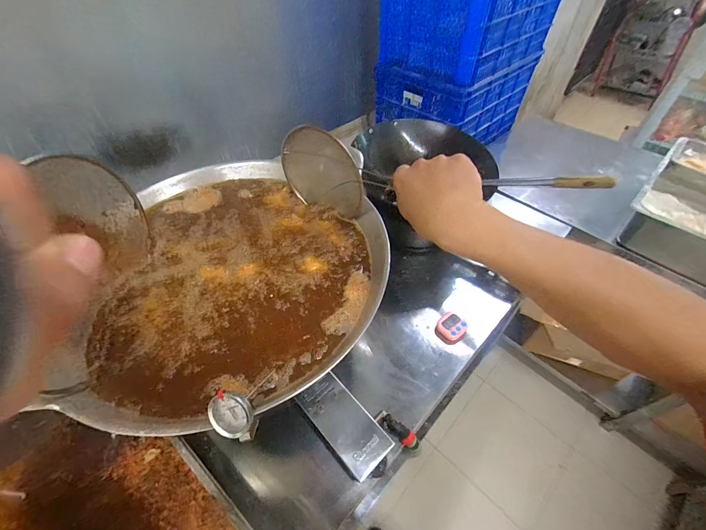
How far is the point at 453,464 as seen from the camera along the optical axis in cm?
136.5

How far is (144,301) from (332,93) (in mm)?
1063

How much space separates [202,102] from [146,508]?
3.277 feet

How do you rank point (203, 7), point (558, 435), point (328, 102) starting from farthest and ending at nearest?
point (558, 435), point (328, 102), point (203, 7)

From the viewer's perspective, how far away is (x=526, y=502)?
4.169 ft

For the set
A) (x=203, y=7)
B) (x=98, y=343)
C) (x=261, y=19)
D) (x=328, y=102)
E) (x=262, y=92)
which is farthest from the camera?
(x=328, y=102)

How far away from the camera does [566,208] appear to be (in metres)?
1.02

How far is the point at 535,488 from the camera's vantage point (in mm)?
1299

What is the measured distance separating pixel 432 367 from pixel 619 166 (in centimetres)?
99.5

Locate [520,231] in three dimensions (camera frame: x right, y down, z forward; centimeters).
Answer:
(14.5, -2.9, 27.3)

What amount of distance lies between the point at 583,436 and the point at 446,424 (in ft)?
2.06

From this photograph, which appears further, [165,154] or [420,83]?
[420,83]

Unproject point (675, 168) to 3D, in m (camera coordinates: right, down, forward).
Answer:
(0.975, -0.291, 0.958)

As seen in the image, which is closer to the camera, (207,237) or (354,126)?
(207,237)

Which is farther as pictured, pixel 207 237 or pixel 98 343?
pixel 207 237

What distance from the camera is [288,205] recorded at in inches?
26.03

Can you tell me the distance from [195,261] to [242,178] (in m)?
0.24

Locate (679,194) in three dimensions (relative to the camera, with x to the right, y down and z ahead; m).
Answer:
(1.029, -0.223, 0.997)

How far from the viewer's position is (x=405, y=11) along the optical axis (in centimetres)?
99.1

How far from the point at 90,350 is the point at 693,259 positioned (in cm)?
132.4

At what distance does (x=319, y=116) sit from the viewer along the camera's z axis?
126.9cm

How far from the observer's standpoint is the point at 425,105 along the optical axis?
44.34 inches

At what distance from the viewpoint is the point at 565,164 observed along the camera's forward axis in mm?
1206
